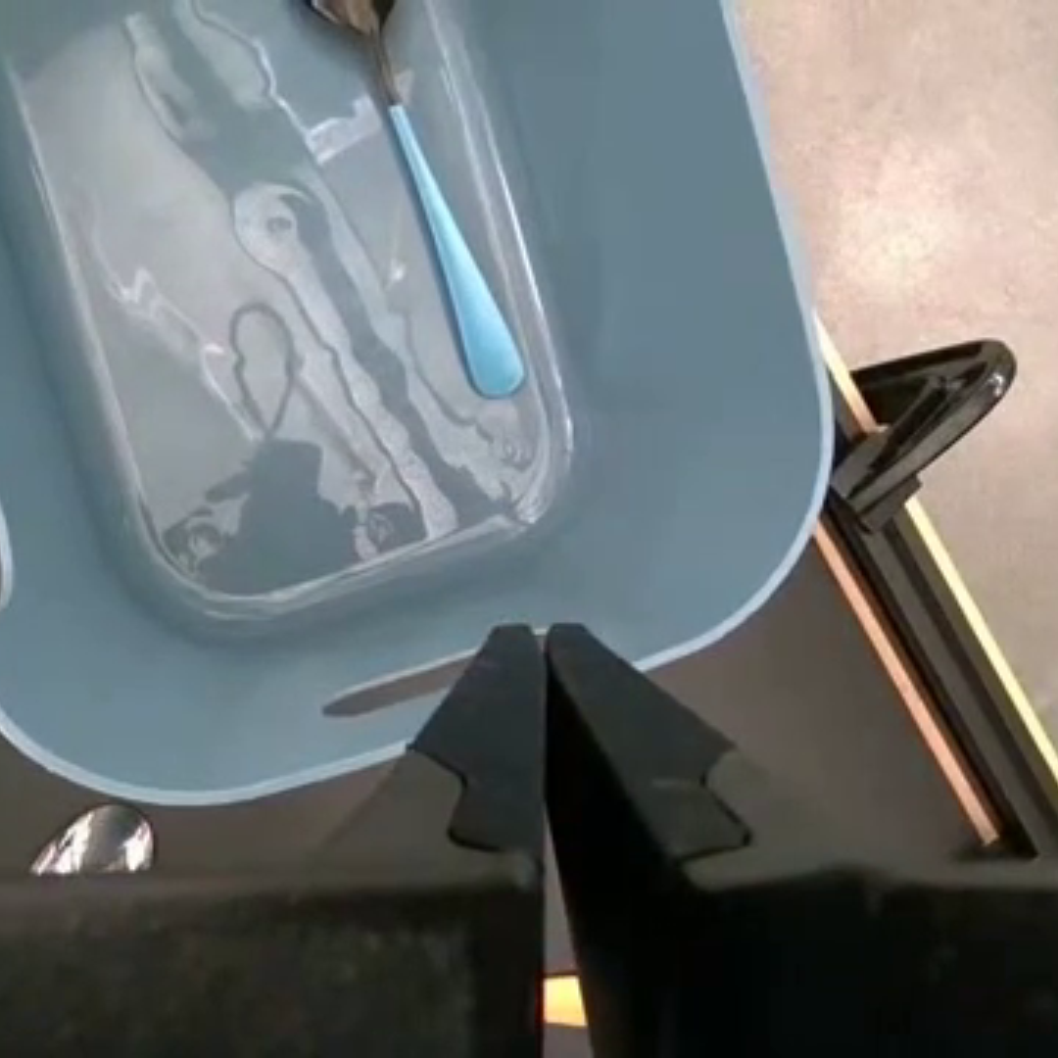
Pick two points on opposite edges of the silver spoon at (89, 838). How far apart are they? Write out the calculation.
Actual size ≈ 3.1 cm
Endpoints: (52, 841), (155, 835)
Size in the image = √((155 − 52)² + (841 − 835)²) = 103 px
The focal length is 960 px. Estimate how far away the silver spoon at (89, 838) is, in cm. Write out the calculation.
Distance = focal length × actual size ÷ size in the image = 960 × 3.1 ÷ 103 = 28.9 cm
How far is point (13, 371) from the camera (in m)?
0.248
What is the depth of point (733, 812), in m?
0.066
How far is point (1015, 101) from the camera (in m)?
1.382
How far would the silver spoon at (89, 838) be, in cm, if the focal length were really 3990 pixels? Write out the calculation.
Distance = focal length × actual size ÷ size in the image = 3990 × 3.1 ÷ 103 = 120.1 cm
